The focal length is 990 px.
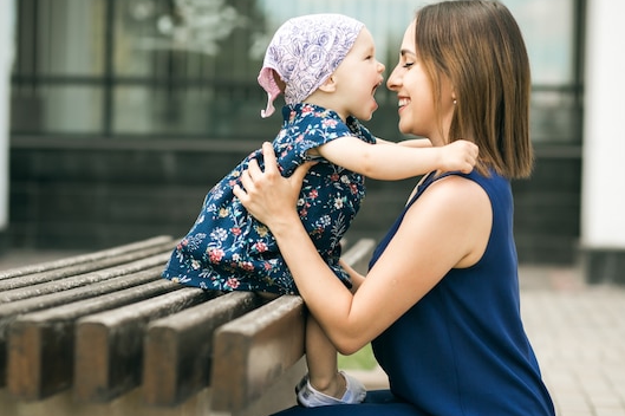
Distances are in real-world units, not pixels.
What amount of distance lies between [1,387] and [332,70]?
124 centimetres

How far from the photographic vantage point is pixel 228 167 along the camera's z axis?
10.7 m

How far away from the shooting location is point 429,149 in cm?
242

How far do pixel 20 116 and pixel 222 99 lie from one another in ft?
7.62

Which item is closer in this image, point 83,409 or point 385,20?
point 83,409

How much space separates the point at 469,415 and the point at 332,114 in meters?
0.87

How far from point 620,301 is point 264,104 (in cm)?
472

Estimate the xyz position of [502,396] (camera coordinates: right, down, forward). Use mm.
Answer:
(468, 463, 2447)

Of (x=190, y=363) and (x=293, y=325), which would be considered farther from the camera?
(x=293, y=325)

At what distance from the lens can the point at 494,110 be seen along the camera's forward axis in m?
2.54

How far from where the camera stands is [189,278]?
2814mm

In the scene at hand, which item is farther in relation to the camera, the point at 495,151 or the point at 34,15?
the point at 34,15

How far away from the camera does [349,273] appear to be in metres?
3.00

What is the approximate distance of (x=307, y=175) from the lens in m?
2.69

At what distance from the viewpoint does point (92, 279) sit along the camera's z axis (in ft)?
9.65

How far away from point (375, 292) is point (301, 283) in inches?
7.9

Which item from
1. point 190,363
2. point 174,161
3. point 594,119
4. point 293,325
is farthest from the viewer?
point 174,161

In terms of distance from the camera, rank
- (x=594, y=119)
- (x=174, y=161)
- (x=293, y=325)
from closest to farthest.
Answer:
(x=293, y=325)
(x=594, y=119)
(x=174, y=161)

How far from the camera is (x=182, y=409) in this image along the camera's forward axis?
2333 mm

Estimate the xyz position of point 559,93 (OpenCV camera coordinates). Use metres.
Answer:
(2.77, -1.28, 11.19)

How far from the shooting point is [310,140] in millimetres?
2603

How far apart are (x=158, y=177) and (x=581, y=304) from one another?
15.8ft

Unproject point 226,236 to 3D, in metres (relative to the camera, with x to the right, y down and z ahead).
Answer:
(-0.23, 0.08, 2.67)
